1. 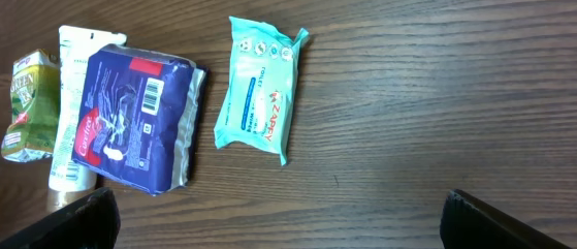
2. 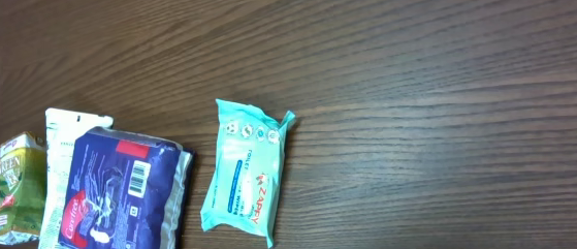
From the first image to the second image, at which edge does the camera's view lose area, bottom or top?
bottom
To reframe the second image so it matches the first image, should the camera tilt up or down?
down
